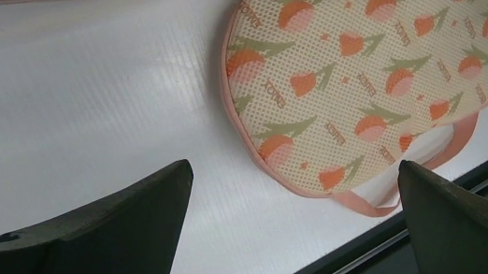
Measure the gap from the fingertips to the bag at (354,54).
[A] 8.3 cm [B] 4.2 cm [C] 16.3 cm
[C]
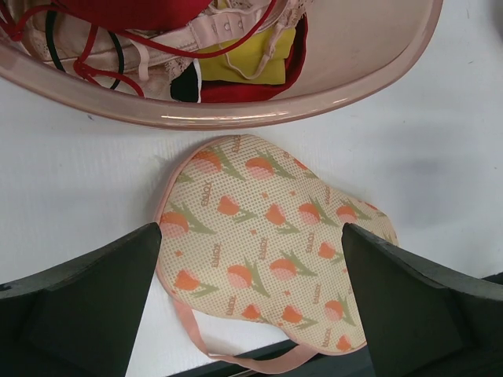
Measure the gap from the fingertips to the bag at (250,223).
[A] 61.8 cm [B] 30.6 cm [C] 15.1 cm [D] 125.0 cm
[C]
